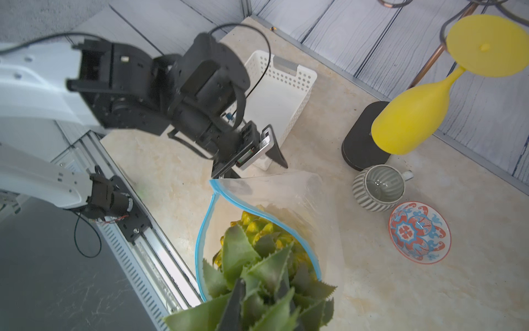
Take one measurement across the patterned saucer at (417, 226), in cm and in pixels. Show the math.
True span: about 10.8 cm
Opposite edges: (400, 251), (439, 213)
Span in the image = sqrt((439 - 400)^2 + (251 - 213)^2) = 54 px
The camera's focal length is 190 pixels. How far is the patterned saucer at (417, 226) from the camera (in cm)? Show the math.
Depth = focal length * true span / span in the image = 190 * 10.8 / 54 = 38.0 cm
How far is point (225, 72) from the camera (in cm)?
20.4
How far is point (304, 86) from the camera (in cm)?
54.4
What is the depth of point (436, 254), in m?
0.370
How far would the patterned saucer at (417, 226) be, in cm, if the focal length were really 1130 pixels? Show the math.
Depth = focal length * true span / span in the image = 1130 * 10.8 / 54 = 226.0 cm
